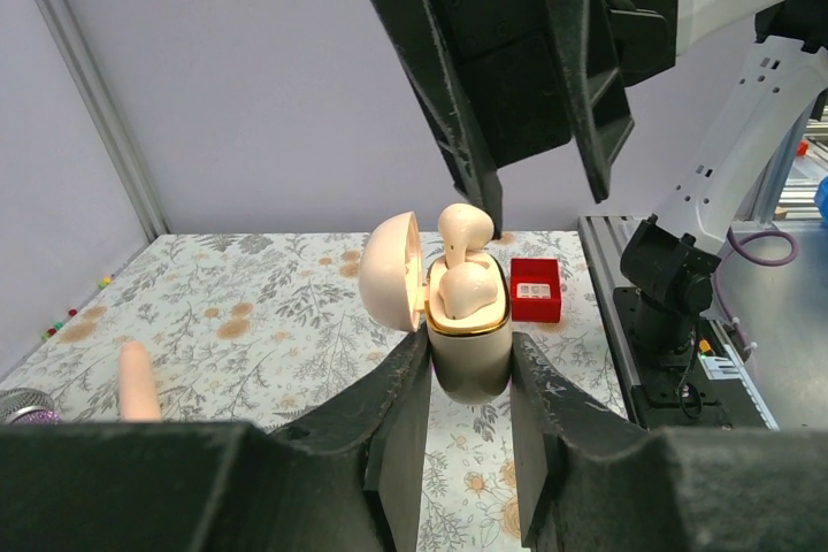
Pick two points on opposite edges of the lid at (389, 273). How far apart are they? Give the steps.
True size ≈ 2.8 cm
Edges: (385, 221), (395, 327)
Apparent size = √((395 - 385)² + (327 - 221)²) = 106 px
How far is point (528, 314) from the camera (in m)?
0.62
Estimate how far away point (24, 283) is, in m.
0.62
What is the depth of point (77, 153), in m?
0.70
